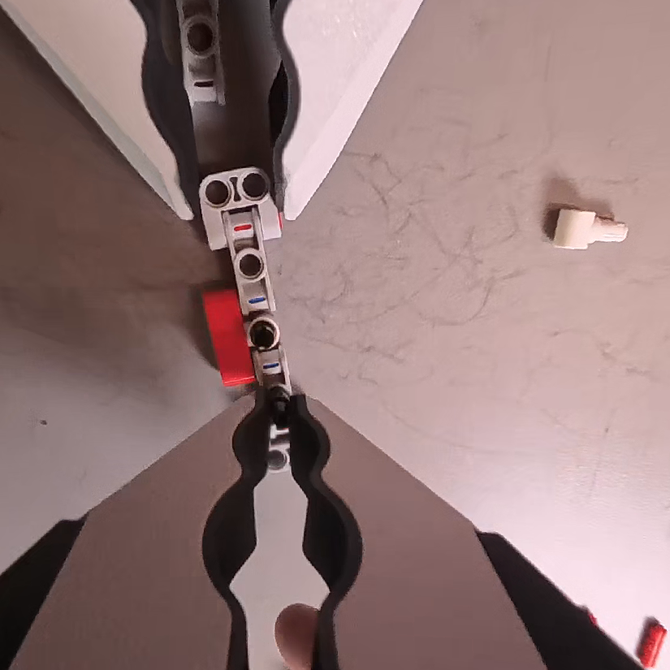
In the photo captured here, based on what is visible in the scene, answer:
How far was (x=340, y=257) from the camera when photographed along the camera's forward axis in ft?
0.530

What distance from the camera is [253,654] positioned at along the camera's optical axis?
0.186m

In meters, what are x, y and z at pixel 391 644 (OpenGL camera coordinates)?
(0.006, -0.037, -0.072)

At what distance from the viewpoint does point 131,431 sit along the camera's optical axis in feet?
0.540

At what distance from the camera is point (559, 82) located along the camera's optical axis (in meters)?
0.159

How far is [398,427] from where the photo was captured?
174mm

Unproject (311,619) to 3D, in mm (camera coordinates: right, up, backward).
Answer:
(-6, -63, -134)

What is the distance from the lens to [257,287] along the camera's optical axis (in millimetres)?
154

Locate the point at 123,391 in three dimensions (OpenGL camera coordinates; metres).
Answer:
(-0.055, -0.016, -0.162)

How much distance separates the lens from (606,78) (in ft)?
0.526

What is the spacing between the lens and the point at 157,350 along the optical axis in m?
0.161

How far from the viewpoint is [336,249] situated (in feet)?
0.529
